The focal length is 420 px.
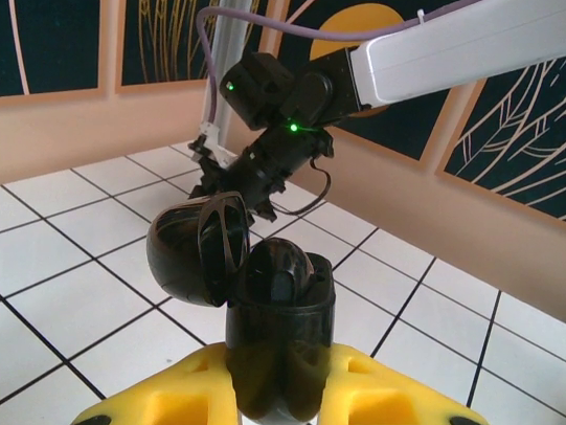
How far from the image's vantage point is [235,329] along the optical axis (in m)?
0.073

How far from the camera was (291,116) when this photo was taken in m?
0.402

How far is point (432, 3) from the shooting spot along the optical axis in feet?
2.022

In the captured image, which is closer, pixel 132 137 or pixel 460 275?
pixel 460 275

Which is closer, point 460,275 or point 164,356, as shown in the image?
point 164,356

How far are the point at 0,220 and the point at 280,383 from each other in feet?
1.696

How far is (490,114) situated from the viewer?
0.621m

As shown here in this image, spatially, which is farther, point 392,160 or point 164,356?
point 392,160

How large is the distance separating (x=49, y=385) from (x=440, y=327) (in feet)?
1.389

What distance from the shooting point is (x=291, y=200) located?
0.696 m

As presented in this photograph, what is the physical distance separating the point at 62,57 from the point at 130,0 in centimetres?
13.4

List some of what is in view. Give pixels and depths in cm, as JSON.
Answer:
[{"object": "glossy black oval charging case", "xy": [279, 303], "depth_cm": 7.0}]

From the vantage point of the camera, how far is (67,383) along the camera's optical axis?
0.322m

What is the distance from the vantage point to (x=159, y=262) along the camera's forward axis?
0.076 m

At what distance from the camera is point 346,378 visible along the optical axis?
7.2cm

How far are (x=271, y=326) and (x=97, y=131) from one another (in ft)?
2.165

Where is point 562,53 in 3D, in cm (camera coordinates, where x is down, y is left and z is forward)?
(-10.9, -19.1, 29.1)

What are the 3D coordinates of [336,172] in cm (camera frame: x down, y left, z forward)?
(-7.4, -9.8, 77.2)
